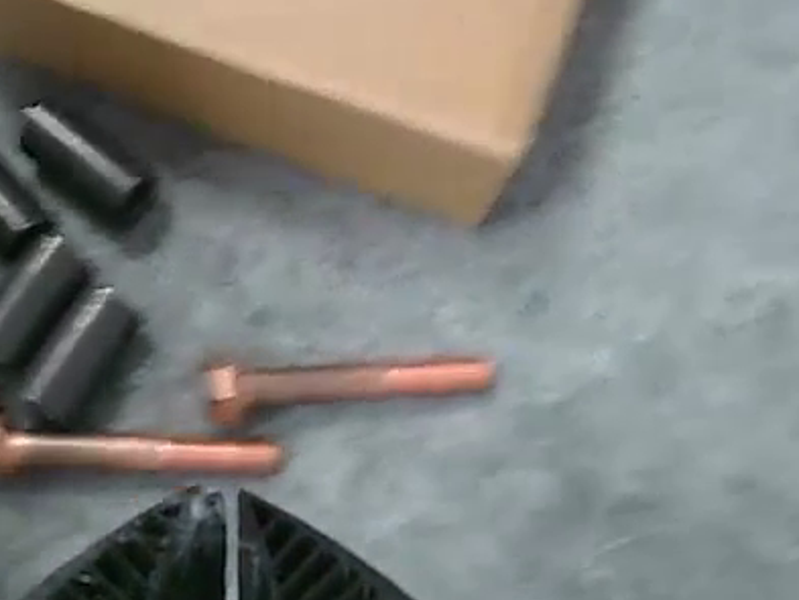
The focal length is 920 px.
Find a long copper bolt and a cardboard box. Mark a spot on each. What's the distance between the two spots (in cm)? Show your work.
Long copper bolt: pixel (240, 389), depth ≈ 22.2 cm
Cardboard box: pixel (385, 49), depth ≈ 25.2 cm
Offset across the image ≈ 10.0 cm
Depth offset = 25.2 − 22.2 = 3.0 cm
Straight-line distance = √(offset across the image² + depth offset²) = √(10.0² + 3.0²) = 10.4 cm
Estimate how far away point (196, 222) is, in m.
0.243
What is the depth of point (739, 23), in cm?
25.6
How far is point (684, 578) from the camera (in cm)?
22.7
